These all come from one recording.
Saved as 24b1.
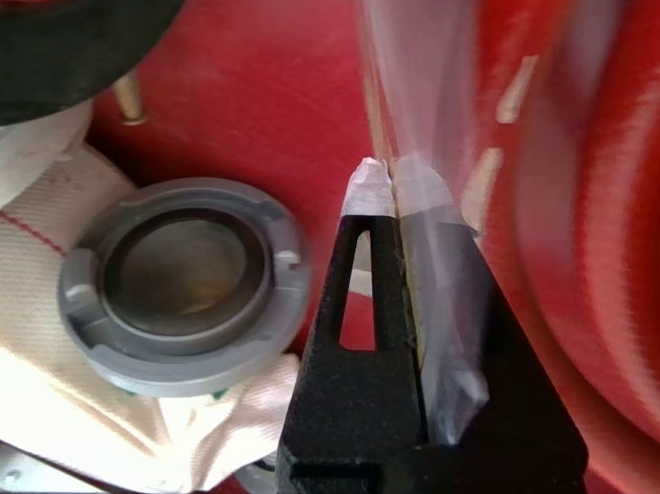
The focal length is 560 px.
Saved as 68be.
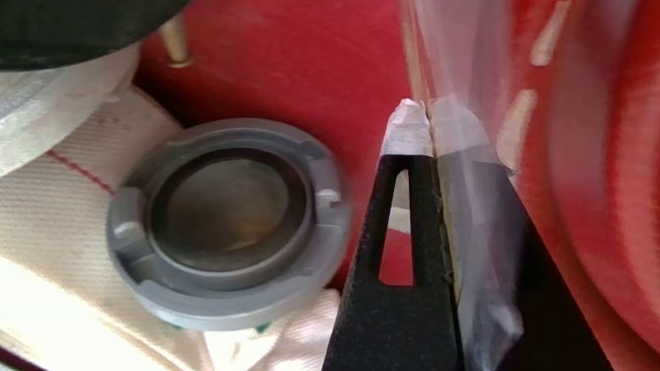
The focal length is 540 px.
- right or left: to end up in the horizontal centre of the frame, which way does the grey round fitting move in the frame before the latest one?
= right
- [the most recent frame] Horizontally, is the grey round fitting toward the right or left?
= left
